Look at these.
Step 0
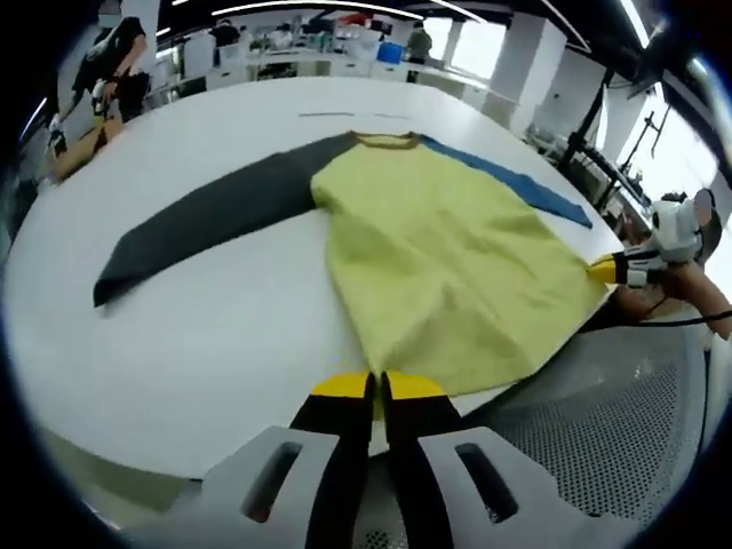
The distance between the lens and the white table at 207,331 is 16.6cm.
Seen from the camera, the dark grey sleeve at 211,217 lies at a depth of 22.1cm.
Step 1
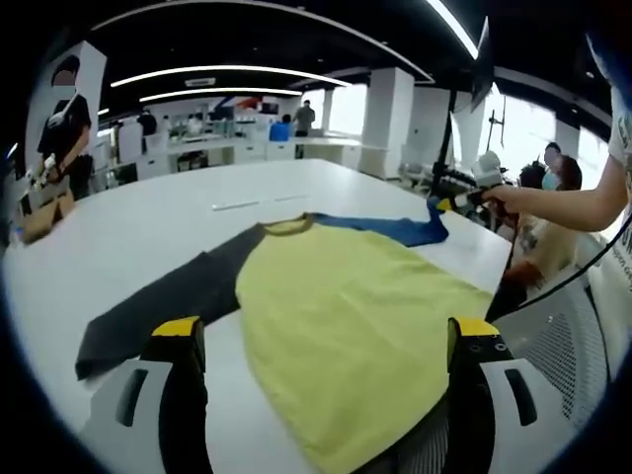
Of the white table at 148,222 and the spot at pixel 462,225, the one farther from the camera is the spot at pixel 462,225.
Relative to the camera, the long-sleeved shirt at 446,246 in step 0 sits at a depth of 24.7cm.
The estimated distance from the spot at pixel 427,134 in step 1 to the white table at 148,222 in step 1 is 476.5cm.
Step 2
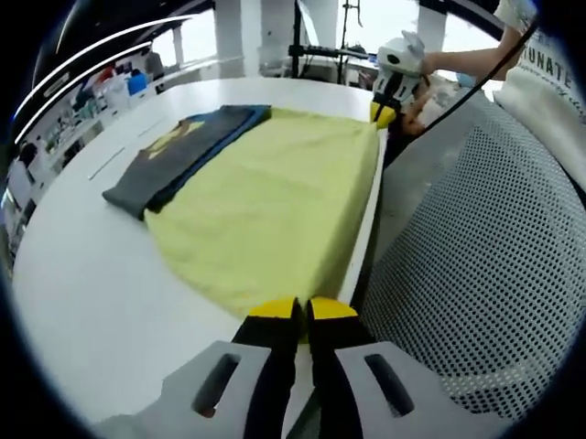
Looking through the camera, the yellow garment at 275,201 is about 20.7cm away.
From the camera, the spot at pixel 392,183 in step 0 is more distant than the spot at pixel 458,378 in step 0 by 13.8cm.
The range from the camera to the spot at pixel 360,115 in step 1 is 459.4cm.
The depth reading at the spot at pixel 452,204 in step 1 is 39.3cm.
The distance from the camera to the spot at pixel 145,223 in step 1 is 40.3cm.
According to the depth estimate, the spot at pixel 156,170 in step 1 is 172.0cm from the camera.
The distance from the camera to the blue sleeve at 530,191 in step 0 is 38.7cm.
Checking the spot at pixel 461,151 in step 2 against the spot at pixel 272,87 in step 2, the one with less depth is the spot at pixel 461,151 in step 2.
